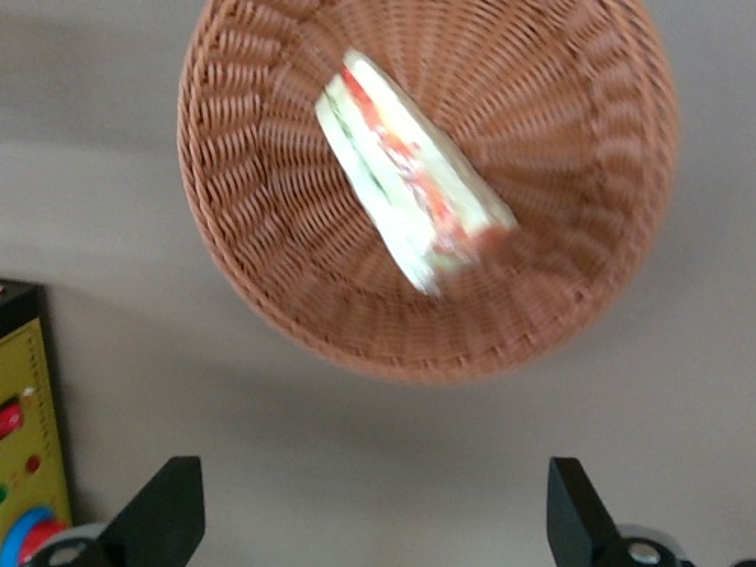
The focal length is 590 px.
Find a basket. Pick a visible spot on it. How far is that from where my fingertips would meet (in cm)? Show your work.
Where the fingertips would meet: at (380, 466), depth ≈ 16.3 cm
Basket: at (496, 12), depth ≈ 35.1 cm
Forward = object depth - fingertip depth = 35.1 - 16.3 = 18.8 cm
Right of the fingertips ≈ 5.5 cm
Down from the fingertips ≈ -21.1 cm
Distance = sqrt(forward^2 + right^2 + down^2) = sqrt(18.8^2 + 5.5^2 + (-21.1)^2) = 28.8 cm
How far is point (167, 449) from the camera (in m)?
0.508
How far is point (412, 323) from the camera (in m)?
0.414
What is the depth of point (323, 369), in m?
0.465
